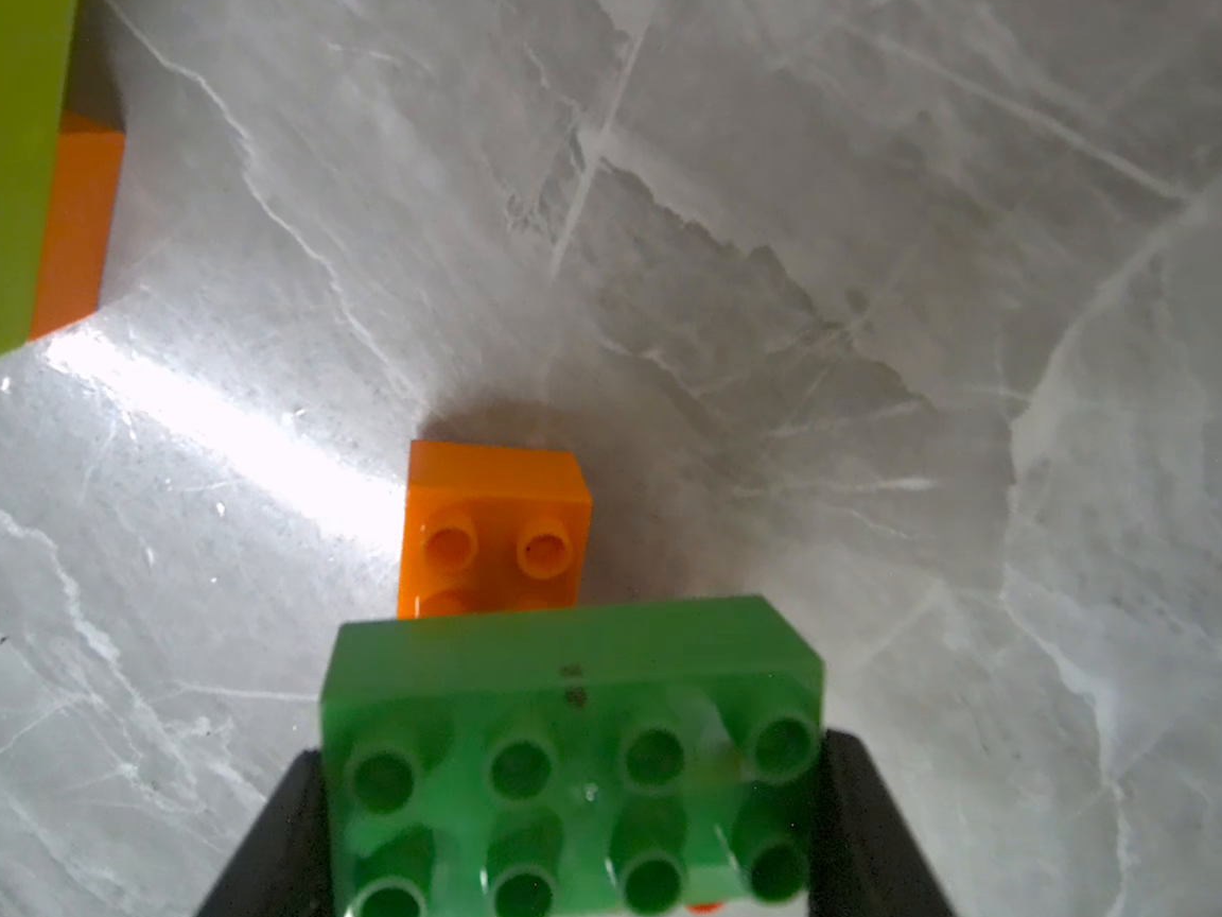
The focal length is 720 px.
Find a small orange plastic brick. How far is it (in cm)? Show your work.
Location: (495, 502)
Edge pixels: (405, 528), (586, 544)
Span in the image = sqrt((586 - 405)**2 + (544 - 528)**2) = 182 px
Actual span ~ 3.1 cm
Distance = focal length * actual span / span in the image = 720 * 3.1 / 182 = 12.3 cm
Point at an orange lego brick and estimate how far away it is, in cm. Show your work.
Location: (92, 148)
Edge pixels: (63, 326), (95, 122)
Span in the image = sqrt((95 - 63)**2 + (326 - 122)**2) = 206 px
Actual span ~ 3.2 cm
Distance = focal length * actual span / span in the image = 720 * 3.2 / 206 = 11.2 cm
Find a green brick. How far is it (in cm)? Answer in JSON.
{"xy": [565, 763], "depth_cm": 8.7}
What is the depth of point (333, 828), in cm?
8.5
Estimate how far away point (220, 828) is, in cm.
17.2
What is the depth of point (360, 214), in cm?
12.7
